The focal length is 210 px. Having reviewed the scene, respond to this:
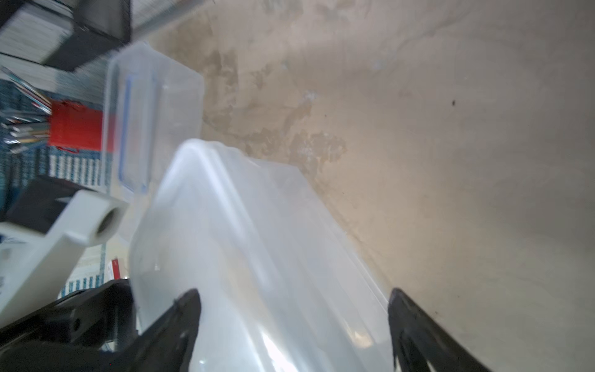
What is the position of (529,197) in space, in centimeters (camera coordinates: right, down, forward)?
(15.3, 0.8, 13.6)

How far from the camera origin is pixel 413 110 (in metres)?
0.18

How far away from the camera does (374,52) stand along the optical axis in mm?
199

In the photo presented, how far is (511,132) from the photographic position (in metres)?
0.14

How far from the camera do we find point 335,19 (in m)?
0.22

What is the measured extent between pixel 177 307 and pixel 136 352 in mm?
18

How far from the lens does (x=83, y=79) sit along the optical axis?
1.833 feet

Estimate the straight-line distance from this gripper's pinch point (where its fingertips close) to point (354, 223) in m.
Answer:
0.12

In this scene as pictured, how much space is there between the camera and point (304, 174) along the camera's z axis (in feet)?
0.79

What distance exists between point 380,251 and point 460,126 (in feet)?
0.37

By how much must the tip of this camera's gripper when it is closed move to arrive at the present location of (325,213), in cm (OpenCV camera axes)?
(3.2, -2.3, 12.5)

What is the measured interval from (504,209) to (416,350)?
12.4 cm

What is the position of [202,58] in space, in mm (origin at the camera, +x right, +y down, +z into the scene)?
(-161, -208, 370)

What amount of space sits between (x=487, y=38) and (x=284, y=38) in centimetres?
20.3

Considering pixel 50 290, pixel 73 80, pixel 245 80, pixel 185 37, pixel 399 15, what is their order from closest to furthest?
pixel 50 290
pixel 399 15
pixel 245 80
pixel 185 37
pixel 73 80

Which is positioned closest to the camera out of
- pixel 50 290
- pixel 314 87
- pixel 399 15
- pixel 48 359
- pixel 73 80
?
pixel 48 359

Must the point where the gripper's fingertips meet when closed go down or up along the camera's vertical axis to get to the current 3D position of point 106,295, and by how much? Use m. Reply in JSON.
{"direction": "down", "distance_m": 0.020}

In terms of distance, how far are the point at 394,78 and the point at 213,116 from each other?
26.9 cm

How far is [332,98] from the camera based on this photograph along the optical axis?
0.23 m

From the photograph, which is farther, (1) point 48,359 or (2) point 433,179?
(2) point 433,179

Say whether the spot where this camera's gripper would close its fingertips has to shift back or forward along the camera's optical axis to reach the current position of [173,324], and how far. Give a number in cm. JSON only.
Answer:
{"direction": "back", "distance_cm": 2.0}

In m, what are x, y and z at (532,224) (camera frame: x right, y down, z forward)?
(0.153, 0.024, 0.135)

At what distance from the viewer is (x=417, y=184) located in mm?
173

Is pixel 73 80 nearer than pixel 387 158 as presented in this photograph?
No

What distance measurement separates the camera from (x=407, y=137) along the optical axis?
179 mm

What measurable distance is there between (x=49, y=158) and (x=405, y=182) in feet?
2.64

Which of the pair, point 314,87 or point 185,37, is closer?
point 314,87
